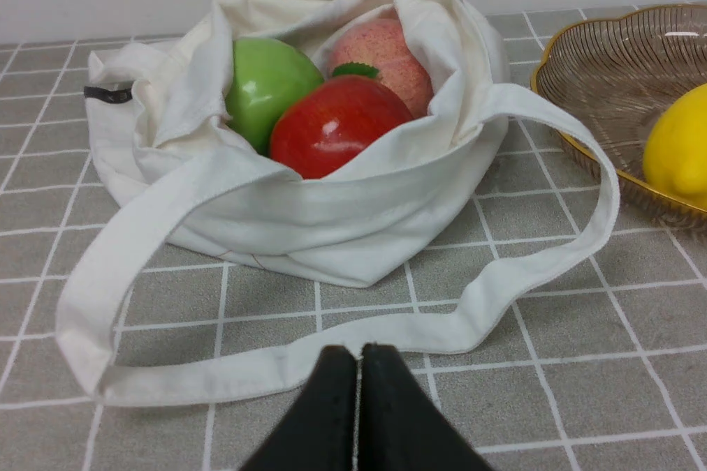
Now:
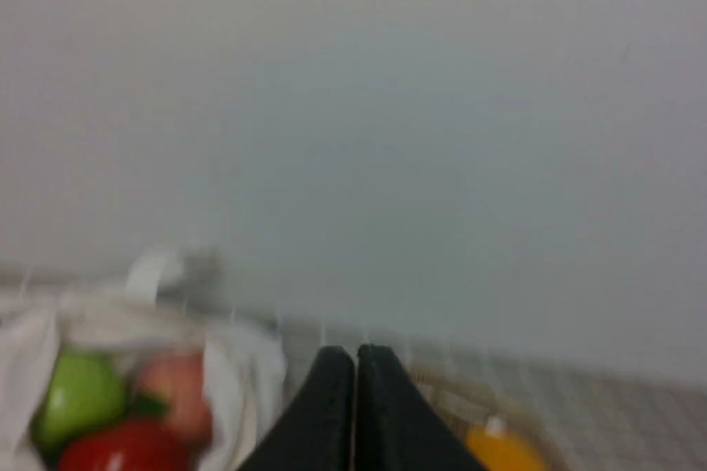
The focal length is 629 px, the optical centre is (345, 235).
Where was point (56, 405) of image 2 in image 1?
[249, 91]
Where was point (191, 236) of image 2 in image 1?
out of view
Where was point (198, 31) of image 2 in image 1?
out of view
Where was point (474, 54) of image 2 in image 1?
out of view
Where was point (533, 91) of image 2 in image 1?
out of view
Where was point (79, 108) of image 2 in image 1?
out of view
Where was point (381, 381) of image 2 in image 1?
on the gripper
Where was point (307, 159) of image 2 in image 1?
out of view
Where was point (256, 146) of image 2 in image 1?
out of view
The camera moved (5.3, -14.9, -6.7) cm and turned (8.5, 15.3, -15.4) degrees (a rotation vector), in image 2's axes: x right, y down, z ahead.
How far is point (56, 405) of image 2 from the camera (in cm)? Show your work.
In image 1: (249, 91)
Lens distortion: small
With the camera's turn undone = (249, 91) rotated by (-8.5, -15.3, 15.4) degrees = (105, 135)
Shift in y = 135 - 405 = -270 px
Pixels from centre = 135 - 235 = -100 px
Depth = (focal length * move down - pixels from centre * move ahead) / shift = (629 * (-14.9) - (-100) * (-6.7)) / (-270) = (-9372.1 - 670) / (-270) = -10042.1 / (-270) = 37.2 cm
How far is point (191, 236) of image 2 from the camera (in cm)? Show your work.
In image 1: out of view, so can't triangulate
Estimated depth ~ 52.2 cm
